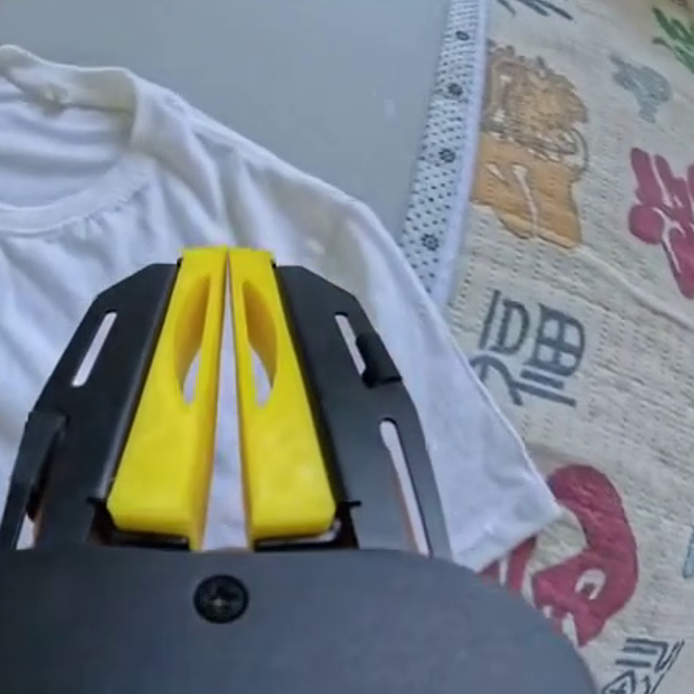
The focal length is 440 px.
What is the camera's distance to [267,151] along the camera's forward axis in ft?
1.095

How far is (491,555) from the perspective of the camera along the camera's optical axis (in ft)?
1.038

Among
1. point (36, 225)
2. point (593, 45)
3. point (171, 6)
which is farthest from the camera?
point (593, 45)

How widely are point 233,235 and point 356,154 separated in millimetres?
126

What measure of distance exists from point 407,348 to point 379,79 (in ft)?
0.819

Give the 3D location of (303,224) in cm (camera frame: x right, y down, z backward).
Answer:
(-3.1, -9.3, -32.5)

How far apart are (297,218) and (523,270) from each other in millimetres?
196

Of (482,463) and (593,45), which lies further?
(593,45)

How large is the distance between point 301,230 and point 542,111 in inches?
11.58

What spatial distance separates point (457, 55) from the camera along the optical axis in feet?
1.288

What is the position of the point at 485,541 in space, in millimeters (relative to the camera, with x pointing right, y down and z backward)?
(108, 145, -317)

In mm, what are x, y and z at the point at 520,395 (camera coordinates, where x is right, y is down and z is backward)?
(137, 40, -342)

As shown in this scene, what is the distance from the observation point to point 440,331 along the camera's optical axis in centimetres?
33.7

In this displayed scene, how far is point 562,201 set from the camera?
381 mm

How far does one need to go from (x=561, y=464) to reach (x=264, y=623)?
0.343 metres

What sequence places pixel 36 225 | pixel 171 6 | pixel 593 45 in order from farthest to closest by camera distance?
pixel 593 45 > pixel 171 6 > pixel 36 225

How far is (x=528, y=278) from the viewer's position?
0.363 meters

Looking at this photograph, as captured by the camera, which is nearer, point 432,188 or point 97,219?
point 97,219

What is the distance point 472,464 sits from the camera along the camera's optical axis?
327 mm

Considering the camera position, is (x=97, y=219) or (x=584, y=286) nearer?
(x=97, y=219)

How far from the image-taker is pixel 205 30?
0.356 m

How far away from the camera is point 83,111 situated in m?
0.316

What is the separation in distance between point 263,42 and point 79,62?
20.0cm
